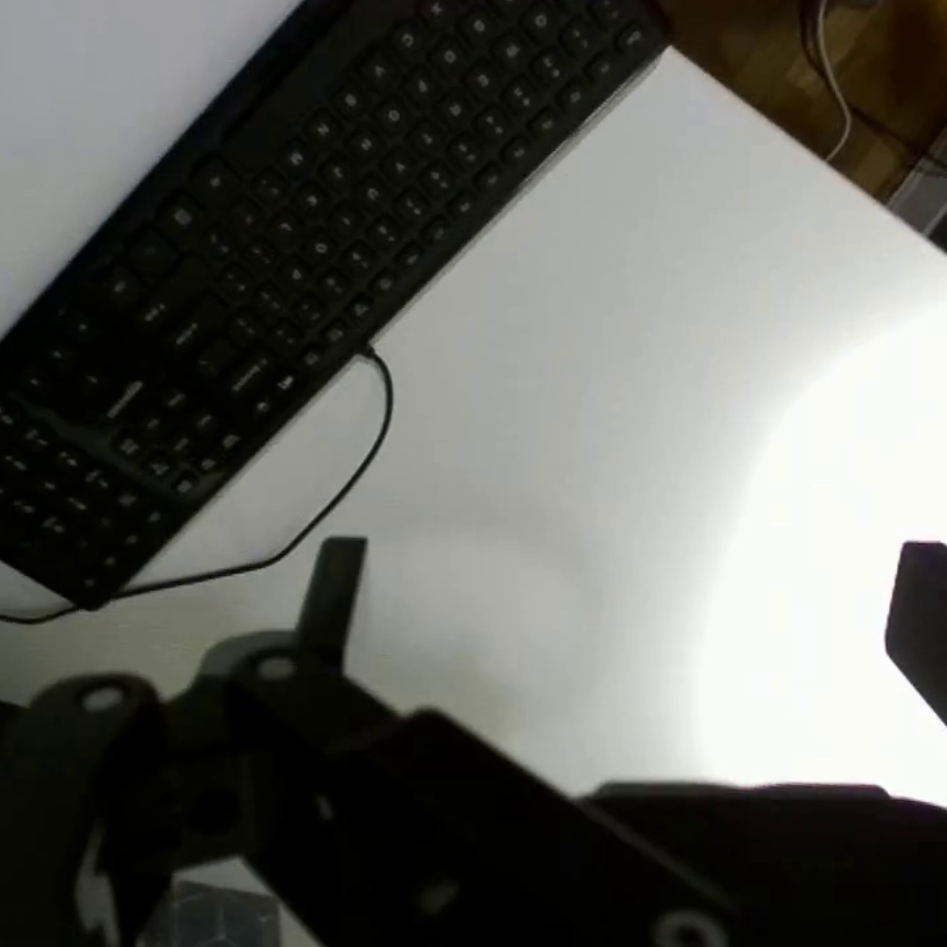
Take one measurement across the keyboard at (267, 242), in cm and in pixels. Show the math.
Real size ≈ 13.6 cm
Edge pixels: (173, 148), (369, 343)
Size in the image = √((369 − 173)² + (343 − 148)²) = 276 px
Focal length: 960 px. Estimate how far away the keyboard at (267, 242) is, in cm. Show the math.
Depth = focal length × real size / size in the image = 960 × 13.6 / 276 = 47.3 cm
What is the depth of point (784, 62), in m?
1.261
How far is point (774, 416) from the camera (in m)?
0.638
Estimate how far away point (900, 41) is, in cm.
128.4
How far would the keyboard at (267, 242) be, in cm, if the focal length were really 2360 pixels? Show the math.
Depth = focal length × real size / size in the image = 2360 × 13.6 / 276 = 116.3 cm
